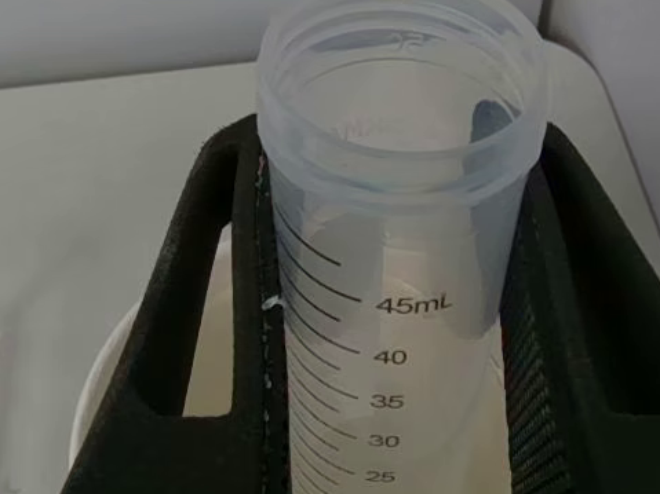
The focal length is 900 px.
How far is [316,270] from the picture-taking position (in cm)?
11.1

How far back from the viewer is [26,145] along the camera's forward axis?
0.991 feet

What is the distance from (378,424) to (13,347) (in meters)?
0.17

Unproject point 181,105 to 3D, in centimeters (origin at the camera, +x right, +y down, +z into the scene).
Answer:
(-5.2, -4.9, 30.8)

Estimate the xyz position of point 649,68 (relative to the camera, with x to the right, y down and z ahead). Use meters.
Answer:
(0.091, -0.052, 0.256)

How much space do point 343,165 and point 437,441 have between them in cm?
5.0

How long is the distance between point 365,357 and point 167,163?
0.625ft

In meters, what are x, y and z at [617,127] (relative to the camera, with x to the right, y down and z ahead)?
(0.093, -0.039, 0.291)

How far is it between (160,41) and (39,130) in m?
0.05

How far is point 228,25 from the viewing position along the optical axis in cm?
31.7

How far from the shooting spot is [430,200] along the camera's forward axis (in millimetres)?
100

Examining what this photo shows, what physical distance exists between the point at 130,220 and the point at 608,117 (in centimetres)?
15.8

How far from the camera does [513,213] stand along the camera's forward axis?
10.9 centimetres

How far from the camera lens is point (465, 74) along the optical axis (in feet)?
0.39

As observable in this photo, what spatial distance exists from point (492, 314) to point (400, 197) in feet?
0.09

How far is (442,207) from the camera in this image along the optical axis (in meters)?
0.10

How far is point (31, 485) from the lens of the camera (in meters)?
0.24

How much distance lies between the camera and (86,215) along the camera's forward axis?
285 mm
